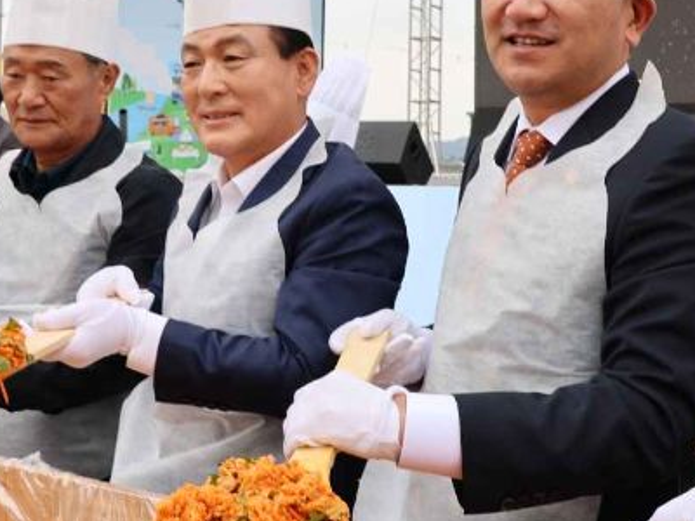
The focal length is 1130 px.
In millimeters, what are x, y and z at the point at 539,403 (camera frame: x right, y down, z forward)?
(212, 157, 1251)

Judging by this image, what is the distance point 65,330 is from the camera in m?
1.66

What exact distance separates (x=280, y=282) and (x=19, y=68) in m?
0.79

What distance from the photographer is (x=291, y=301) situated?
1.67 m

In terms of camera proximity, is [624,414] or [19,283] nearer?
[624,414]

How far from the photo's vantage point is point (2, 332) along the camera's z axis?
5.62ft

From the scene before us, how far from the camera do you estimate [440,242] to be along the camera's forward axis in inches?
207

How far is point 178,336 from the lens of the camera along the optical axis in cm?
163

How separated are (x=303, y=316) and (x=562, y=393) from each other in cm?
50

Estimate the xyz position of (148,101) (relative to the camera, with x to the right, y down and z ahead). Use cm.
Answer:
(-210, -170, 1219)

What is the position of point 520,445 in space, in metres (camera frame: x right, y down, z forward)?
(0.19, 0.20, 1.23)

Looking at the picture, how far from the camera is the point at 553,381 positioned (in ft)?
4.65

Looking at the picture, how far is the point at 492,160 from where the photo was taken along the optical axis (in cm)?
162

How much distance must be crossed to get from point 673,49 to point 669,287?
8.51 m

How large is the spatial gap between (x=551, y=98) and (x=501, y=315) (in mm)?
295

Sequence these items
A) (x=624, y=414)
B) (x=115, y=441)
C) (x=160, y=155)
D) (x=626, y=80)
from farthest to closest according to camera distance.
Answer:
(x=160, y=155) > (x=115, y=441) > (x=626, y=80) > (x=624, y=414)

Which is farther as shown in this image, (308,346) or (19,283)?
(19,283)

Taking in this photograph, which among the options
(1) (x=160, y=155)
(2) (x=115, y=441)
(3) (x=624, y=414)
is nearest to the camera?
(3) (x=624, y=414)

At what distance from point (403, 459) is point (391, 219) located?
605 mm

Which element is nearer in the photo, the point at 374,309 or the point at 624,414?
the point at 624,414

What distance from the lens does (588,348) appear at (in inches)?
55.9

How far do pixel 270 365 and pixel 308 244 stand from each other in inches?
9.5

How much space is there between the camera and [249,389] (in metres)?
1.60
